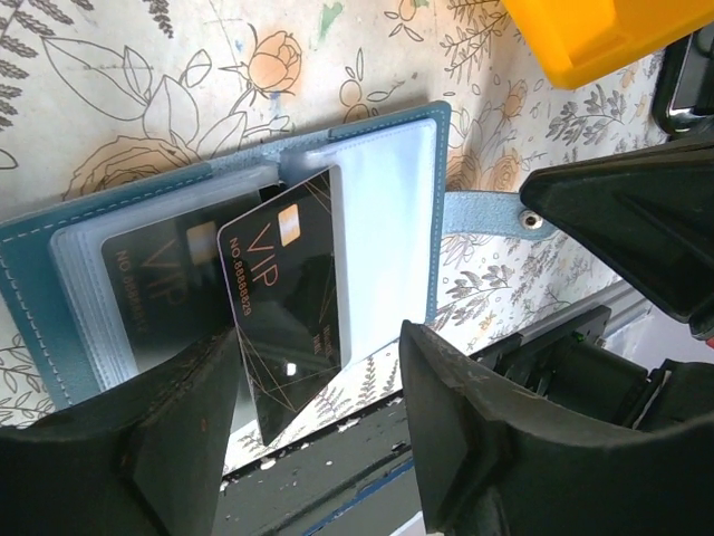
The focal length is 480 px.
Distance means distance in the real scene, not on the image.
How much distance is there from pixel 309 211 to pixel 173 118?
47 mm

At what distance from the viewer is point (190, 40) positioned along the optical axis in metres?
0.120

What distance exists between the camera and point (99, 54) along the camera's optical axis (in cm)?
10.7

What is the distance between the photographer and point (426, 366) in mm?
108

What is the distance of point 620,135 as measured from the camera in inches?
13.81

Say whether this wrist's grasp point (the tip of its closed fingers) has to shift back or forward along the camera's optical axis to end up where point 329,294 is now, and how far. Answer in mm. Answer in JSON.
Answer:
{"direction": "forward", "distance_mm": 20}

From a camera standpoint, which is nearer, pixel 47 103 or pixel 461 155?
pixel 47 103

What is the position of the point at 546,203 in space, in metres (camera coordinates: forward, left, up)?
(0.204, -0.079, 0.027)

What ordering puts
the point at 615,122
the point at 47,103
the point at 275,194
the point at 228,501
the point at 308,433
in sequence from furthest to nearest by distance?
1. the point at 615,122
2. the point at 308,433
3. the point at 228,501
4. the point at 275,194
5. the point at 47,103

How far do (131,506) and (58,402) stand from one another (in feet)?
0.265

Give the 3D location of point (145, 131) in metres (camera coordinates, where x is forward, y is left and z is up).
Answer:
(0.120, 0.054, 0.035)

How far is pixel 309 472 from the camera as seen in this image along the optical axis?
23.1cm

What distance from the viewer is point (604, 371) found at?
1.227 ft

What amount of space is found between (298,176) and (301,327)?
0.051m

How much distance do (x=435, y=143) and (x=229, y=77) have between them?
85mm

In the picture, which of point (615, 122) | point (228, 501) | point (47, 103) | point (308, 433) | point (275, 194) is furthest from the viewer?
point (615, 122)

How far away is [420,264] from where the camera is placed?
20.4 cm

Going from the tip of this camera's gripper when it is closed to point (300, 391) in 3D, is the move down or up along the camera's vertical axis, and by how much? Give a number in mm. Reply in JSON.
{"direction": "down", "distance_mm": 25}

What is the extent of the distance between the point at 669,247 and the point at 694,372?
0.205 metres

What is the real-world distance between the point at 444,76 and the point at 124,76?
0.125 metres

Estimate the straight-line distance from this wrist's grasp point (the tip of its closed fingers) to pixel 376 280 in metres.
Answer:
0.045

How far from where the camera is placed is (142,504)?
6.4cm

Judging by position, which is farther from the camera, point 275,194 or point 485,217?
point 485,217

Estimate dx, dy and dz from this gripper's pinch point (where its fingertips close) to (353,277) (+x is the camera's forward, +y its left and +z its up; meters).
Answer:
(0.028, -0.009, 0.017)

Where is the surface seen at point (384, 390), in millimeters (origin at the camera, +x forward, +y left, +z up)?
(253, -14, -64)

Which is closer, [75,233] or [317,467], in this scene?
[75,233]

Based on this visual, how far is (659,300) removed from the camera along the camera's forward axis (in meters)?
0.192
